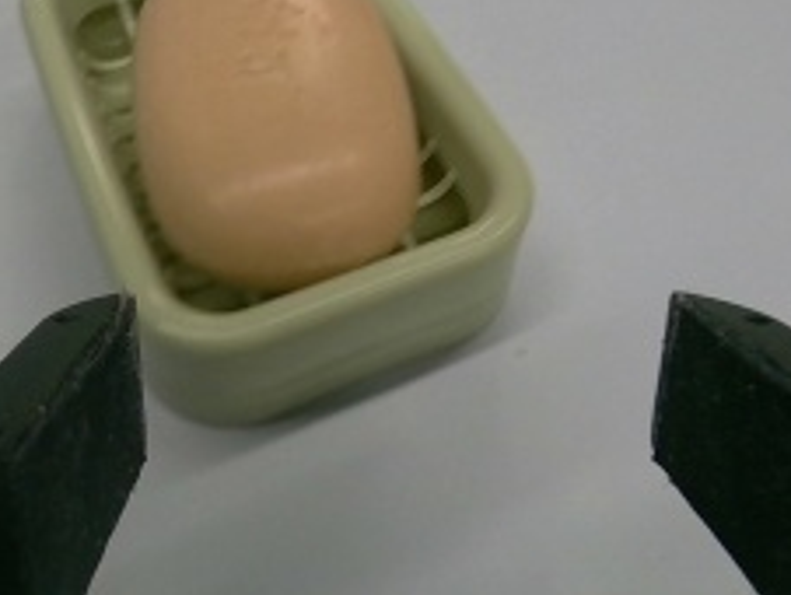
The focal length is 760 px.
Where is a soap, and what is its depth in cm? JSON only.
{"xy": [274, 117], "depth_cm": 14.4}
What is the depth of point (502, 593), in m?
0.142
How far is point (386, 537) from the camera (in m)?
0.148
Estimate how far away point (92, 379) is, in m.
0.081
